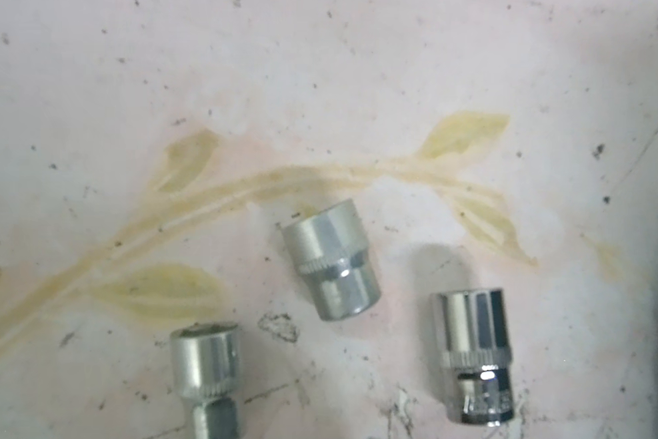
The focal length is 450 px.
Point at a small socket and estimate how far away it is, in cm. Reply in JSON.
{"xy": [203, 346], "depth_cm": 9.4}
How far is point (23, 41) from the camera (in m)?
0.109
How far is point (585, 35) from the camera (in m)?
0.138
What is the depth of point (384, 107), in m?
0.123
